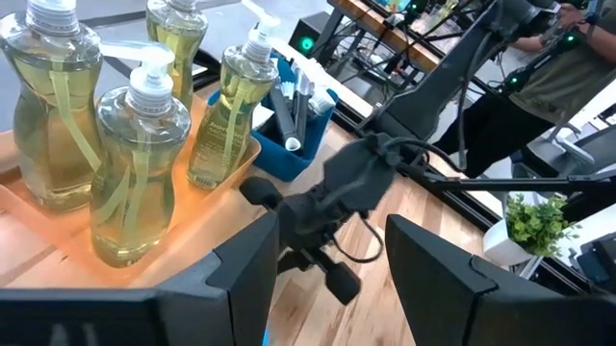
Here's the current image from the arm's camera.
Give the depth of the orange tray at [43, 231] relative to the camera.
roughly 321 mm
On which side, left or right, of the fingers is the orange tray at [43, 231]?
left
